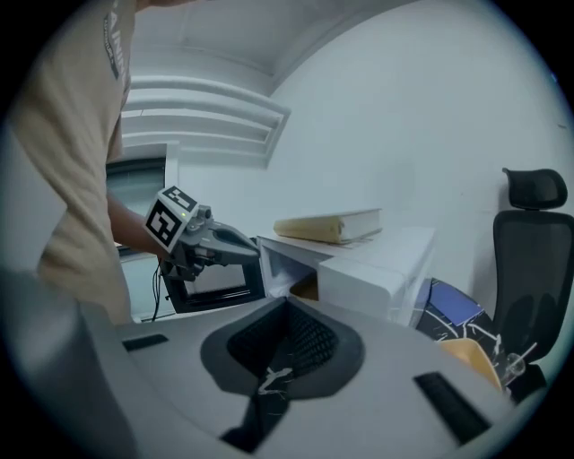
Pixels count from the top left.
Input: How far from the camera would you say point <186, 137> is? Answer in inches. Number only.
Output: 38.5
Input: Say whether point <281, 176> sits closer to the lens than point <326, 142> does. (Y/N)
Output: N
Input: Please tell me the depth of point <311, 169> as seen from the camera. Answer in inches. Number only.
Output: 36.9
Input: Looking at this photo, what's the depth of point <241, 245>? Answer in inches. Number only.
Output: 9.4
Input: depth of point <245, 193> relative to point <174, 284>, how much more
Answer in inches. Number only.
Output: 38.5
